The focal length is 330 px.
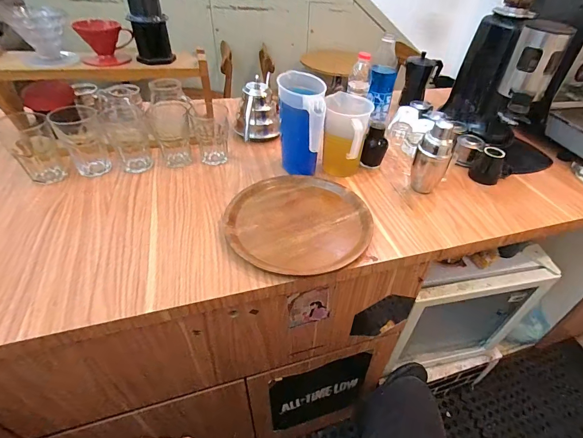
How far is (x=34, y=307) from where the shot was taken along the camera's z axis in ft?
1.759

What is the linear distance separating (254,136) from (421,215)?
49.3 centimetres

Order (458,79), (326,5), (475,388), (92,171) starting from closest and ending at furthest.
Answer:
(92,171)
(458,79)
(475,388)
(326,5)

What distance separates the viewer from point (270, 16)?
228.2 centimetres

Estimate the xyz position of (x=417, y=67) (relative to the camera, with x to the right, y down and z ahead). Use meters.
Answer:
(0.422, -0.505, 1.059)

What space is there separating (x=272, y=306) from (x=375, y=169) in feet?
1.462

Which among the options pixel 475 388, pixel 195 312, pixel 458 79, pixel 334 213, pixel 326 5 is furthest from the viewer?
pixel 326 5

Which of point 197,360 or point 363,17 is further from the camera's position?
point 363,17

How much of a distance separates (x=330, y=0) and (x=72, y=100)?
2094 mm

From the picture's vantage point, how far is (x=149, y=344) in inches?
23.50

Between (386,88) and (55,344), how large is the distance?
93.6cm

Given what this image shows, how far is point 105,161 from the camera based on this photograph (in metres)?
0.786

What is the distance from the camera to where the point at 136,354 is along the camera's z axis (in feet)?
1.986

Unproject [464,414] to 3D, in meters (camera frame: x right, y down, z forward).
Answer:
(0.693, 0.784, 1.255)

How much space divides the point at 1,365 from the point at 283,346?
0.451m

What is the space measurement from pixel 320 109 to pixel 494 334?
0.976m

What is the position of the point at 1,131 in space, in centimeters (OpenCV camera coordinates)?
(-56.6, -17.3, 71.6)

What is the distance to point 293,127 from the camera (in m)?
0.739

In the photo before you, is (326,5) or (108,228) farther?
(326,5)

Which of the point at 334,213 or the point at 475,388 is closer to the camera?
the point at 334,213

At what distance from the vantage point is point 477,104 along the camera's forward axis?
97.7cm

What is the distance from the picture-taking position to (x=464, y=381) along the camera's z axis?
1.192 metres

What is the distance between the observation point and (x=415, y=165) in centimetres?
75.1
